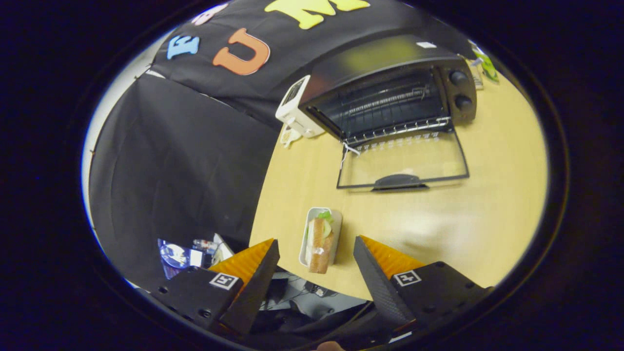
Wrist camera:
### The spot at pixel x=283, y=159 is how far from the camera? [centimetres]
65.5 centimetres.

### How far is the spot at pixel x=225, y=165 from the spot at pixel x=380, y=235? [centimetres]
102.0 centimetres.

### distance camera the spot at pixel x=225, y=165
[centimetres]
93.8 centimetres.

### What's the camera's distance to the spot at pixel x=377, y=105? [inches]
13.2 inches.

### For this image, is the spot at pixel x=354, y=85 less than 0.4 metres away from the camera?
Yes.

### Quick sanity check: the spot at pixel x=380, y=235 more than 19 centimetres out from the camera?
Yes.

